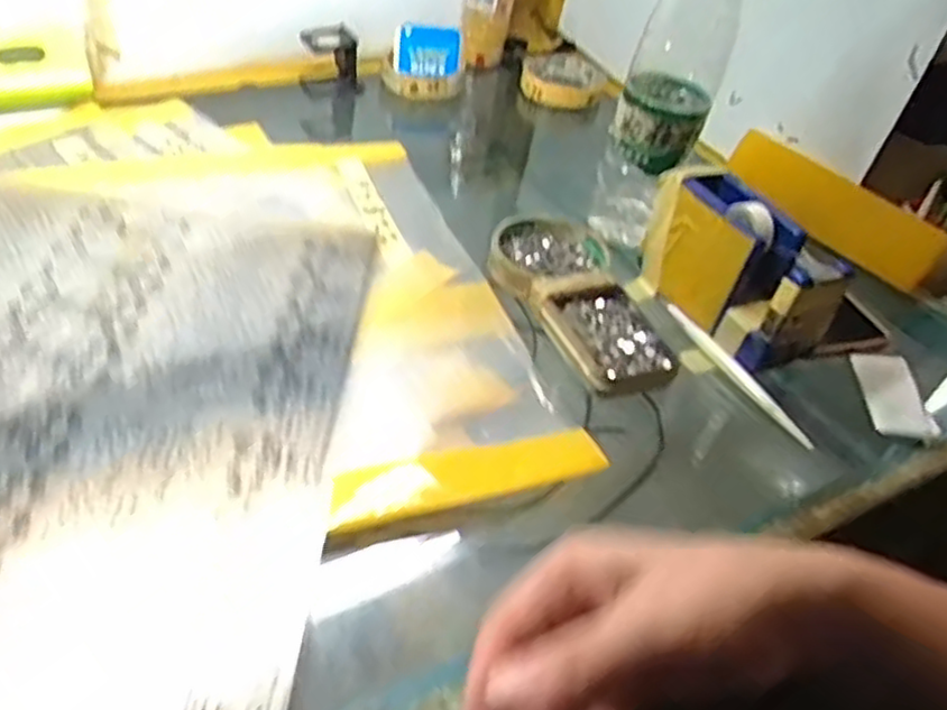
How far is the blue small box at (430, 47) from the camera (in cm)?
77.6
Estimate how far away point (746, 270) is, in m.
0.489
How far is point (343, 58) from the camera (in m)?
0.753
